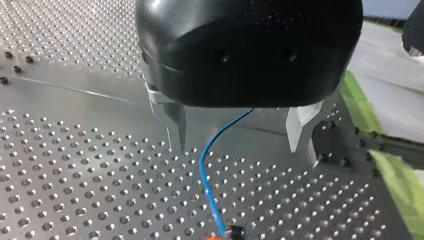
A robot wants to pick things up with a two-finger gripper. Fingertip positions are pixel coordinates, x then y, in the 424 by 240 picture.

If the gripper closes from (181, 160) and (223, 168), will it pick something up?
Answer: Yes

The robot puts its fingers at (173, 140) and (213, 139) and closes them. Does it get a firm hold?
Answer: No

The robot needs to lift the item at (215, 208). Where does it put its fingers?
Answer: [[192, 170], [213, 174]]

